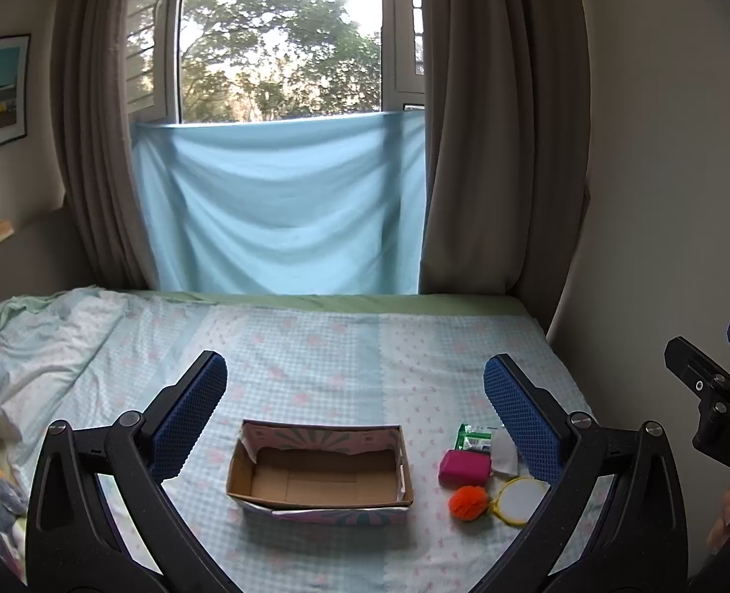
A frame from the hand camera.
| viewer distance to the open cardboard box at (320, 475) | 0.540 metres. |
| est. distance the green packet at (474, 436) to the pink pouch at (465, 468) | 0.096 metres. |
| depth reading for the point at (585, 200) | 0.798 metres. |
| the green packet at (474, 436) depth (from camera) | 0.593 metres. |
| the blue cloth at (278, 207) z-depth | 1.119 metres. |
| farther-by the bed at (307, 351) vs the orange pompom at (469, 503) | 0.419 metres. |
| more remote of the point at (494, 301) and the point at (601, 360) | The point at (494, 301). |
